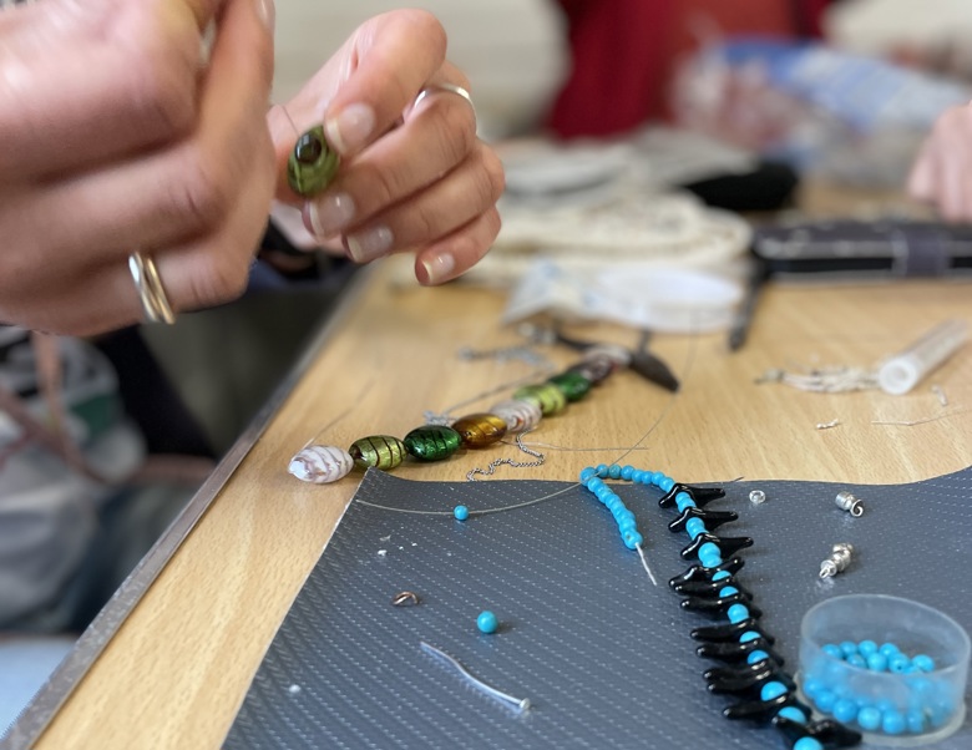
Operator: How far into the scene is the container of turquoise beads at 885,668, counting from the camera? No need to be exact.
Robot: 310 mm
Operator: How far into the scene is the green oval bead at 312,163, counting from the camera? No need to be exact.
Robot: 372 mm
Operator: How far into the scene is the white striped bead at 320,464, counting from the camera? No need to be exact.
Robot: 388 mm
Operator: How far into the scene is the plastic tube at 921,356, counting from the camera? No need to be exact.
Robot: 449 mm
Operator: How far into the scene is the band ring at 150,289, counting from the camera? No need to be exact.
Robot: 348 mm
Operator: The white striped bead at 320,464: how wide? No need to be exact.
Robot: 11 mm
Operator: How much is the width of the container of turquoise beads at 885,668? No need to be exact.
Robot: 39 mm
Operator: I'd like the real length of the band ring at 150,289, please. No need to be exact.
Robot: 19 mm
